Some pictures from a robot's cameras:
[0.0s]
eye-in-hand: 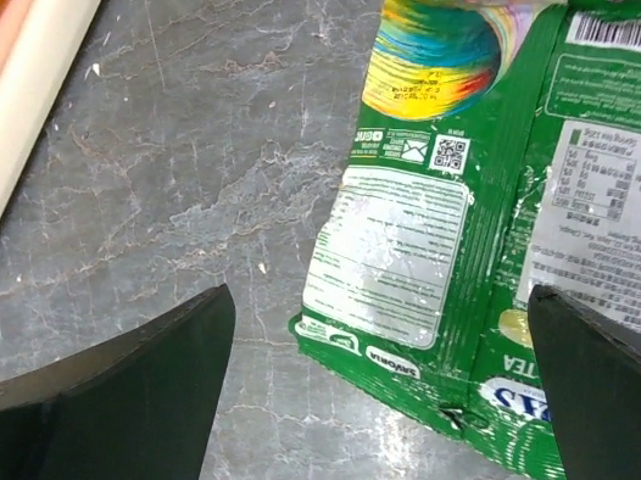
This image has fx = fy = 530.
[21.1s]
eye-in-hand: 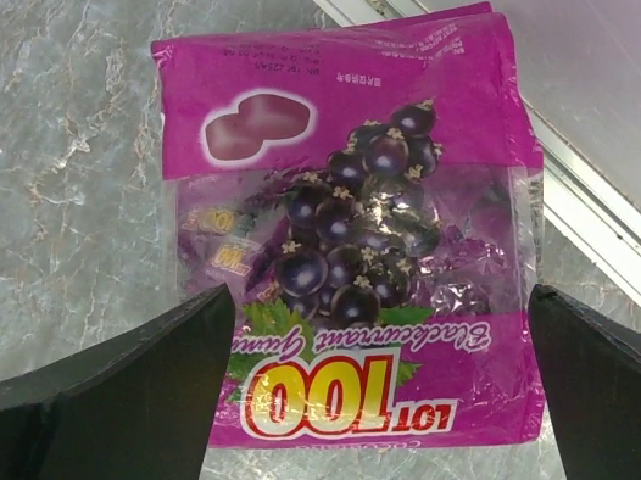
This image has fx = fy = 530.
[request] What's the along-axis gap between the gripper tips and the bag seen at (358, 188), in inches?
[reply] 1.6
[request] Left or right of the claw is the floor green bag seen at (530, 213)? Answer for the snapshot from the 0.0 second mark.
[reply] right
